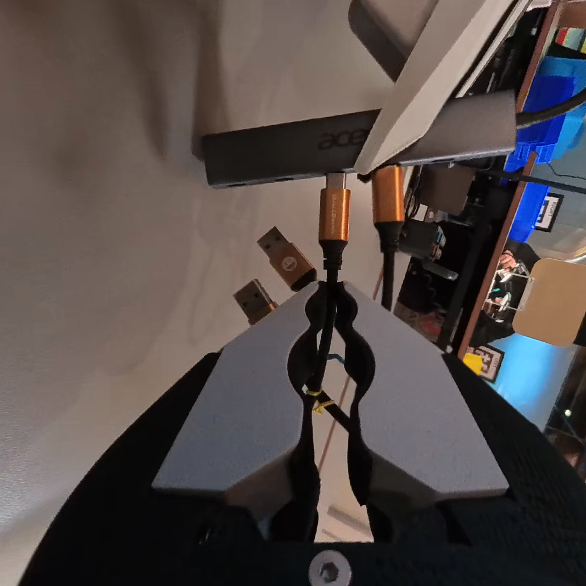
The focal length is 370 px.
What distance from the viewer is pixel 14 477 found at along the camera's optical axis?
0.451ft

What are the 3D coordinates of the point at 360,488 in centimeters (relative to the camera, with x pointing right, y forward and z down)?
(1.5, 7.4, 4.1)

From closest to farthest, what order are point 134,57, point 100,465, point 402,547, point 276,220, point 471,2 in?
point 402,547
point 100,465
point 471,2
point 134,57
point 276,220

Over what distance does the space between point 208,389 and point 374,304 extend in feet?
0.186

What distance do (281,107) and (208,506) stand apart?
196 millimetres

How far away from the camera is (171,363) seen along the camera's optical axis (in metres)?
0.190

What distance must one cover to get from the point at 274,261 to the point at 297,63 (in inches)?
4.59

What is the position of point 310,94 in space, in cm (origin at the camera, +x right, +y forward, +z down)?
(1.3, 22.4, -11.5)

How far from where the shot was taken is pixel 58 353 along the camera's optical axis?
139mm

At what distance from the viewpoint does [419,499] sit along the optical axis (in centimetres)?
6.0

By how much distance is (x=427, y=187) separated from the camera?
0.551m

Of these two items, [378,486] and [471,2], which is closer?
[378,486]

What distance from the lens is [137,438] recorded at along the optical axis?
3.00 inches

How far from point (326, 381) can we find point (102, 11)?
369 mm

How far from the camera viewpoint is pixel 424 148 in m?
0.138

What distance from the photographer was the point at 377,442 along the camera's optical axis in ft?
0.227

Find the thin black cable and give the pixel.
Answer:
(324, 346)

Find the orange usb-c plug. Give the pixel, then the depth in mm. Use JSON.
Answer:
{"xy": [334, 213], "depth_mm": 146}

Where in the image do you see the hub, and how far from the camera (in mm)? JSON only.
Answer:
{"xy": [283, 153], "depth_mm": 153}

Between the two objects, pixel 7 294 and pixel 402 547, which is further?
pixel 7 294
